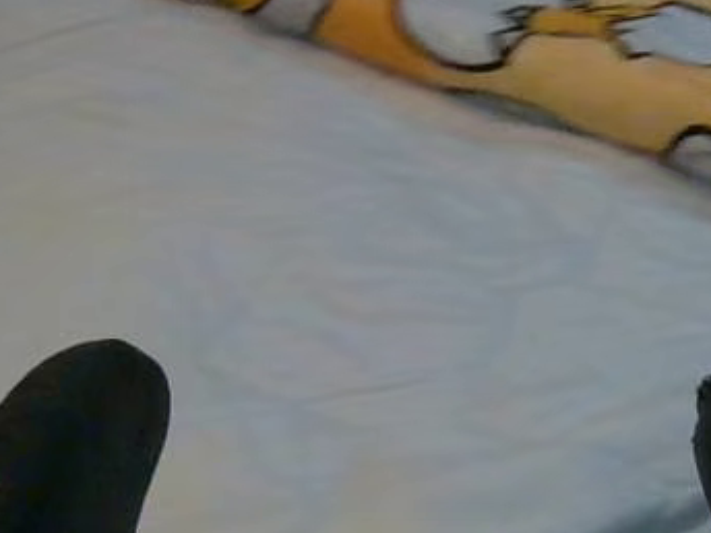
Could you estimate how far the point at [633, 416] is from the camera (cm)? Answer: approx. 34 cm
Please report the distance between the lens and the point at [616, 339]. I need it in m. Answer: approx. 0.37 m
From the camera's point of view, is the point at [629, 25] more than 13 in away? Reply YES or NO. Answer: YES
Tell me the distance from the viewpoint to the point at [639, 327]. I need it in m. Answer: approx. 0.38 m
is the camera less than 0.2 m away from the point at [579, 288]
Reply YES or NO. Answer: NO
